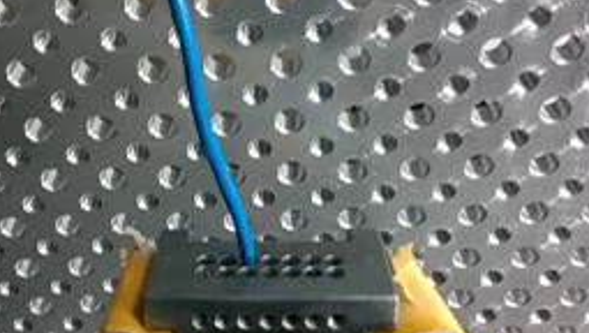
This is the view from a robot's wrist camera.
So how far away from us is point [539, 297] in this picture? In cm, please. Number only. 26.3
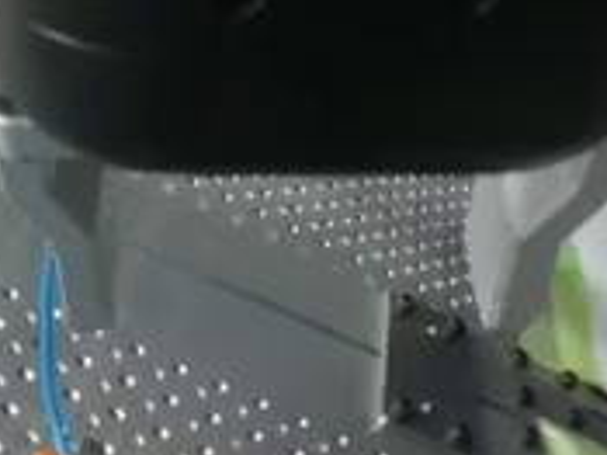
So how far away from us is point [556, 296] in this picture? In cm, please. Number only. 65.1
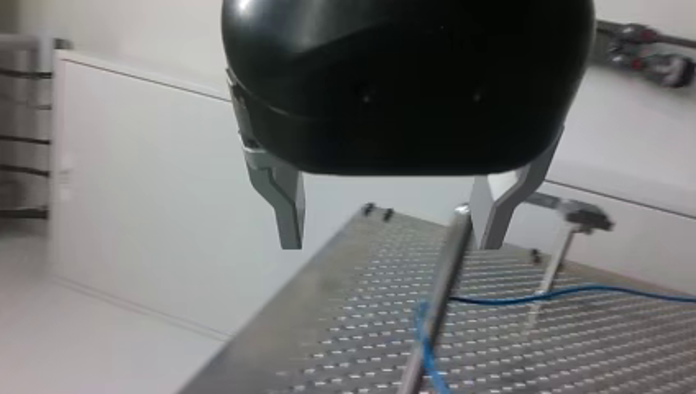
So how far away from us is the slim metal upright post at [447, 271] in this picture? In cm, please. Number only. 24.7
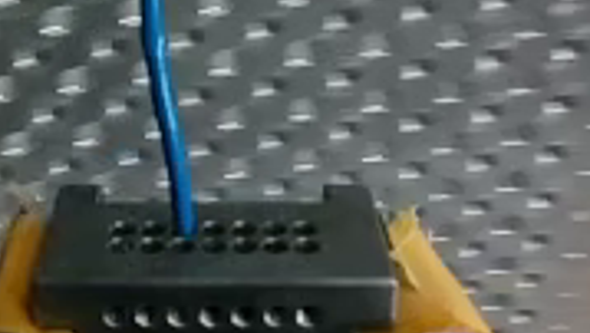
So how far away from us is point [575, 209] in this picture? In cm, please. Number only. 32.0
